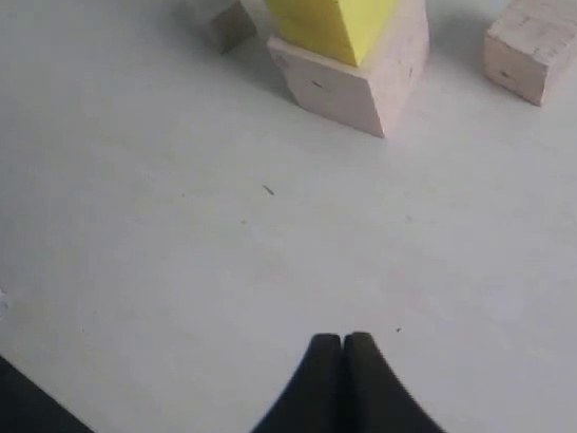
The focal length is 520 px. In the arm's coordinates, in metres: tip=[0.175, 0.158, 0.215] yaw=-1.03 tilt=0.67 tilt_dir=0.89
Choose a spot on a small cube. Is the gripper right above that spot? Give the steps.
Small cube: pixel (536, 48)
Spot straight below the gripper: (425, 374)
Error right in the image ~ 0.081 m
Error up in the image ~ 0.205 m
Image right, in the arm's axes = (cos(yaw), sin(yaw)) = (cos(-1.03), sin(-1.03)) = (0.515, -0.857)
Image up, in the arm's axes = (-sin(yaw), cos(yaw)) = (0.857, 0.515)
Move = error right * image right + error up * image up = 0.081 * (0.515, -0.857) + 0.205 * (0.857, 0.515) = (0.217, 0.036) m
Target = tip + move = (0.175, 0.158) + (0.217, 0.036) = (0.392, 0.194) m
Distance to move = sqrt(0.217**2 + 0.036**2) = 0.220 m
Lined up (within 0.02 m)? 0.220 >= 0.02, so no
